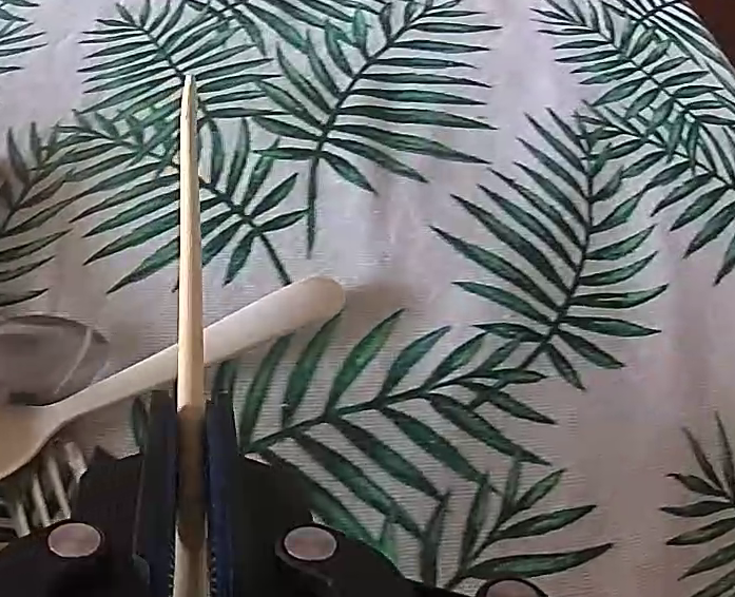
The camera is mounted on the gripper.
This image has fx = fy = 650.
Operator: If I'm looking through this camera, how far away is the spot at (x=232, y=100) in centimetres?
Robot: 23.6
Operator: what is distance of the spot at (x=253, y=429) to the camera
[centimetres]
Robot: 17.3
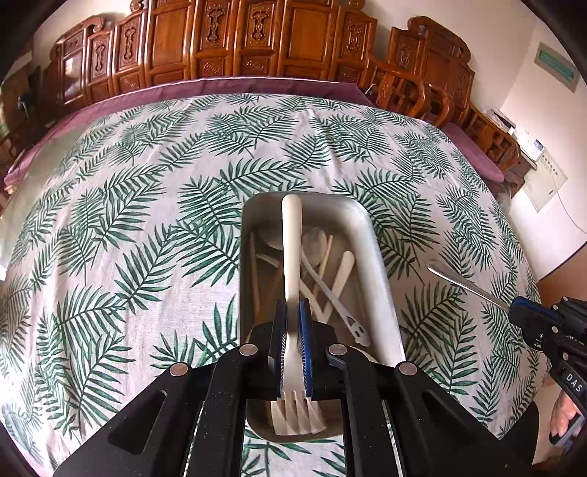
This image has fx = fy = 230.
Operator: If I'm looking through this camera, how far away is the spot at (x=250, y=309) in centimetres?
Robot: 19.5
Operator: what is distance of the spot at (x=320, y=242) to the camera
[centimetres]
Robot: 23.5
